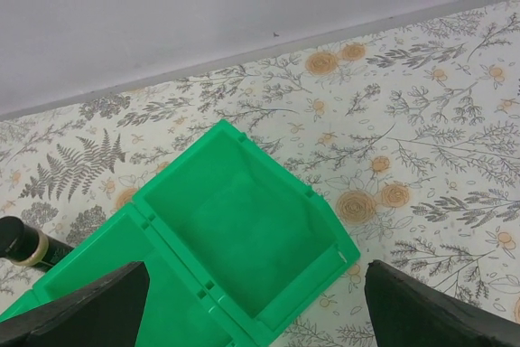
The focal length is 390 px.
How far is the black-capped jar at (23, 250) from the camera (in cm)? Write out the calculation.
True size ~ 3.8 cm
Opposite edges: (16, 264), (36, 228)
Size in the image = sqrt((36 - 16)**2 + (264 - 228)**2) = 41 px
Distance from the camera = focal length * true size / size in the image = 390 * 3.8 / 41 = 36.1 cm
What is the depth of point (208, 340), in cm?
37.8
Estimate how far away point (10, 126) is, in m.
0.577
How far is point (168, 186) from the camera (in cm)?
38.0
